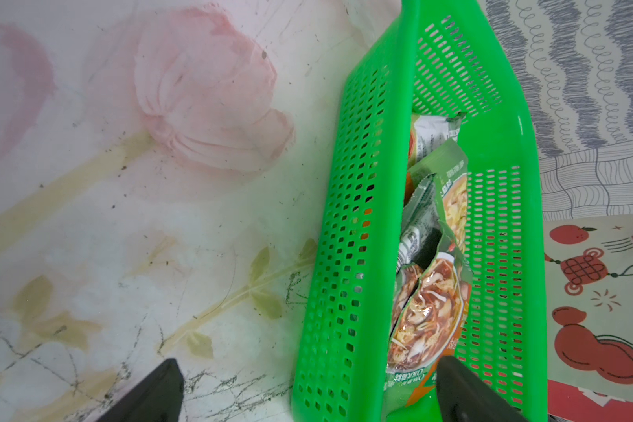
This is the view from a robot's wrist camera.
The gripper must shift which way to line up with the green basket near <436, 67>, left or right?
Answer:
Measured against the claw, the green basket near <436, 67> lies right.
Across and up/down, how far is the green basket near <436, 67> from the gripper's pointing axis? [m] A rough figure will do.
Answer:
Aligning the claw with the green basket near <436, 67> in the gripper's own frame takes 0.13 m right and 0.10 m up.
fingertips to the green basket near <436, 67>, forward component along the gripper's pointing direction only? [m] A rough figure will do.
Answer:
The remaining forward travel before the fingers are even with the green basket near <436, 67> is 0.23 m.
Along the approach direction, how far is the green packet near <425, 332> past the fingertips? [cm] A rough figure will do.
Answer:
Along the gripper's pointing direction, the green packet near <425, 332> lies ahead of the fingertips by 9 cm.
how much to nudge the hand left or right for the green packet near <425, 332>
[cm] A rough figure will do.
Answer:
Lining my fingers up with the green packet near <425, 332> takes a sideways move of 10 cm right.
